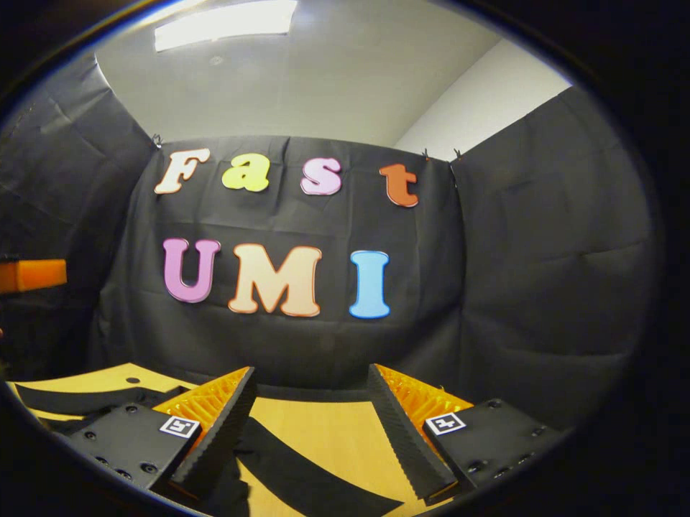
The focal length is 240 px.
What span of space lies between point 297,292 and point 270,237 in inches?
11.65

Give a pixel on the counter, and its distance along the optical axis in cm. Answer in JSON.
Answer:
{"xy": [312, 437], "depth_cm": 42.5}

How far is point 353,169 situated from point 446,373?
124.0 cm

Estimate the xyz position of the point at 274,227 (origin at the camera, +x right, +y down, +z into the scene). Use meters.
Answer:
(-0.303, -0.161, 0.998)

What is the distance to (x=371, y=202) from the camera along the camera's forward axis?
1134mm

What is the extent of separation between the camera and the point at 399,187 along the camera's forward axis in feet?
3.98

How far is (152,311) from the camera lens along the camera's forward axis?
2.518 ft

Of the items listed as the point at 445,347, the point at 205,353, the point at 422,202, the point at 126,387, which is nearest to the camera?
the point at 126,387

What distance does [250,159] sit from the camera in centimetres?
109.3

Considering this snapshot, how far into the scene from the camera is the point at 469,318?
3.183 feet

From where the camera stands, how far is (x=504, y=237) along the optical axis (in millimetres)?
914

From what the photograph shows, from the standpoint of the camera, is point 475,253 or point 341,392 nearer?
point 341,392

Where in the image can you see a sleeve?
(312,478)

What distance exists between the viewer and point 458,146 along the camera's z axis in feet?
5.28

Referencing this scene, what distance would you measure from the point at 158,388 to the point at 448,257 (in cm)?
137.4

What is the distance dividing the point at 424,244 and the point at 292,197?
670mm

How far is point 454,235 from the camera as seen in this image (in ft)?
3.81

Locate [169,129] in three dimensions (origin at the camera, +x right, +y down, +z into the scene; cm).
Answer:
(-201.7, -193.2, 190.2)

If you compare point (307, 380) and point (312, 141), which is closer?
point (307, 380)
